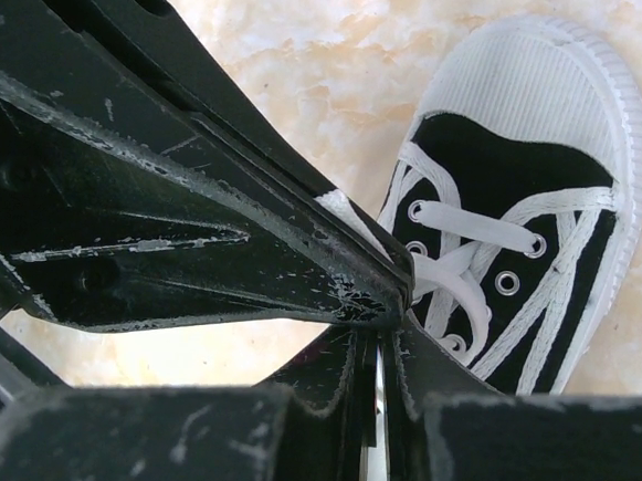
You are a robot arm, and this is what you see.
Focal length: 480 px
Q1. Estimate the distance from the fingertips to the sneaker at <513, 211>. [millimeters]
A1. 57 mm

